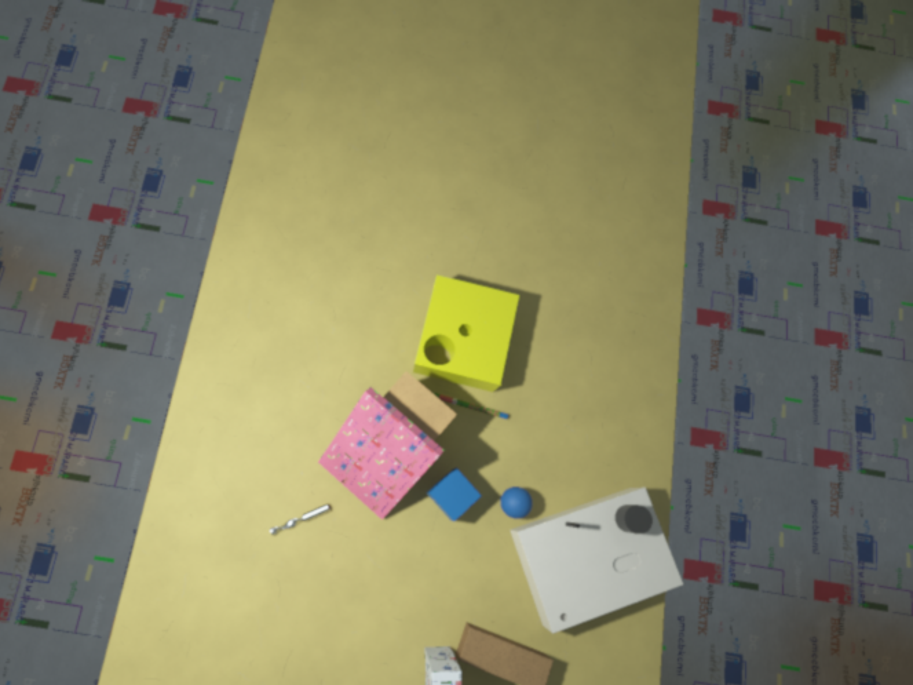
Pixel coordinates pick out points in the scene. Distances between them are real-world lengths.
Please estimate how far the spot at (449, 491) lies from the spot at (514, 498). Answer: 8.7 centimetres
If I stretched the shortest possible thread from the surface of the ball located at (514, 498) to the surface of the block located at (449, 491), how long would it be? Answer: 3.1 centimetres
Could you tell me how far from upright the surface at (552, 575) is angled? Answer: 90 deg
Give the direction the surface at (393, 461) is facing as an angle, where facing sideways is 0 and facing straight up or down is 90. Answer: 41 deg
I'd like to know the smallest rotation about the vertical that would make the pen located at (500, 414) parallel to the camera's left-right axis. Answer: 15 deg
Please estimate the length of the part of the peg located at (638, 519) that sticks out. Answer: 3.1 centimetres
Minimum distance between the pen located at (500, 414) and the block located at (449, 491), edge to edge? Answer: 8.8 centimetres
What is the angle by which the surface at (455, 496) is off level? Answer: 0 deg
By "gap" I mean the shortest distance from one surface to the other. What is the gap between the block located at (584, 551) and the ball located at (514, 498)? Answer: 1.2 centimetres
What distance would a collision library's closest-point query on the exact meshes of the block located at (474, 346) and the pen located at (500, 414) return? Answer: 2.2 centimetres
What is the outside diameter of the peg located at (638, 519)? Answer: 3.6 centimetres
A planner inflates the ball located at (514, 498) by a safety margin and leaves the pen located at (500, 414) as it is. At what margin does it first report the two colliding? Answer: 9.5 centimetres
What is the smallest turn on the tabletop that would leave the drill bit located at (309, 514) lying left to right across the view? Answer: 24 deg
